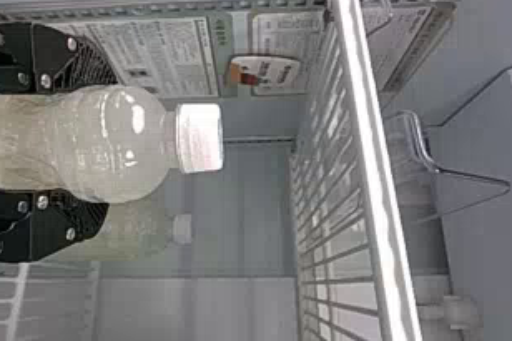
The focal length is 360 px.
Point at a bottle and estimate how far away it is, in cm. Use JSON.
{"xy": [93, 142], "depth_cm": 14.1}
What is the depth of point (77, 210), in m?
0.160
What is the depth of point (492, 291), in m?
0.381
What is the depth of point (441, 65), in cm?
35.8
